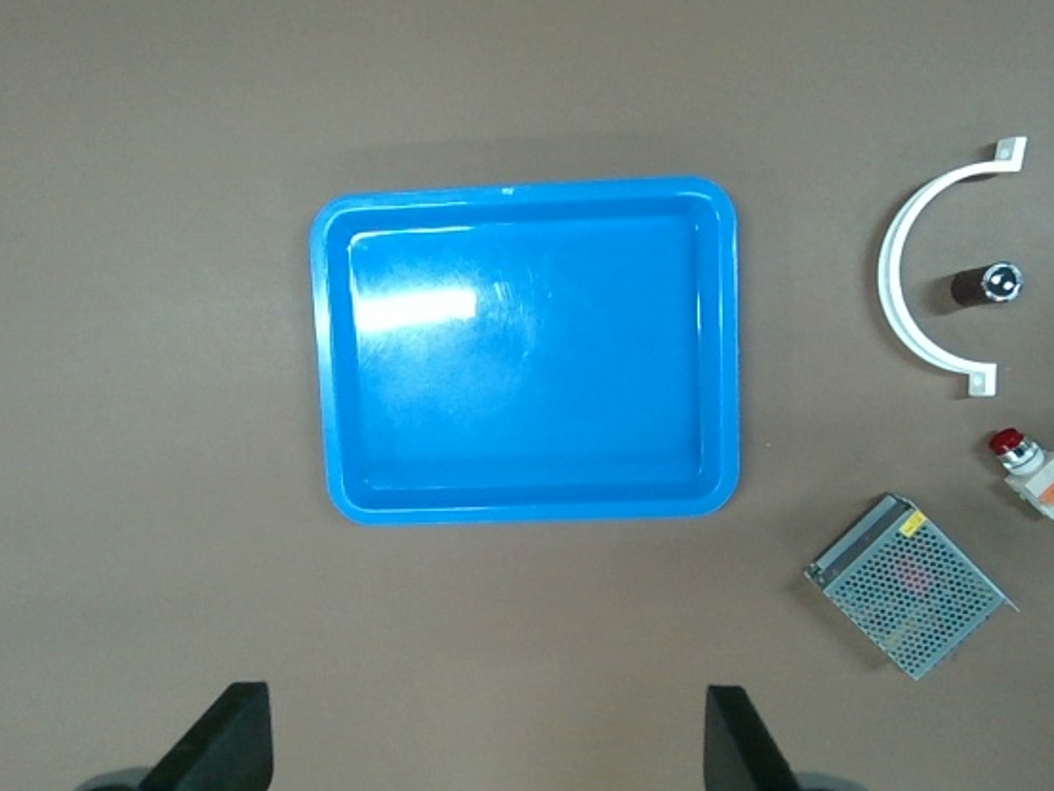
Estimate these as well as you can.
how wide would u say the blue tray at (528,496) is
13.1 inches.
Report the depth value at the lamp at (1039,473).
22.4 inches.
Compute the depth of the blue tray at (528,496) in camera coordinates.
24.3 inches.
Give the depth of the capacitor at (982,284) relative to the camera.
21.6 inches.
